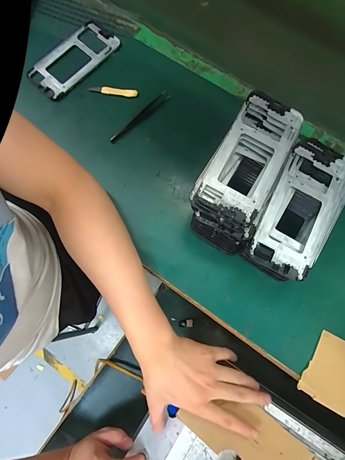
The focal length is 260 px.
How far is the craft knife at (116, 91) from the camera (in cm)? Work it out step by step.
Opposite edges: (87, 89), (138, 94)
Real span parallel to the image plane: about 8.3 cm
Apparent span = sqrt((138 - 87)^2 + (94 - 89)^2) = 51 px
Depth = focal length * real span / apparent span = 260 * 8.3 / 51 = 42.3 cm
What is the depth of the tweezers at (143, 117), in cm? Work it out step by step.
Opposite edges: (111, 143), (167, 94)
Real span parallel to the image plane: about 11.9 cm
Apparent span = sqrt((167 - 111)^2 + (143 - 94)^2) = 74 px
Depth = focal length * real span / apparent span = 260 * 11.9 / 74 = 41.8 cm
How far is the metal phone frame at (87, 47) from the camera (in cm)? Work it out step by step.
Opposite edges: (38, 89), (106, 31)
Real span parallel to the image plane: about 15.2 cm
Apparent span = sqrt((106 - 38)^2 + (89 - 31)^2) = 89 px
Depth = focal length * real span / apparent span = 260 * 15.2 / 89 = 44.4 cm
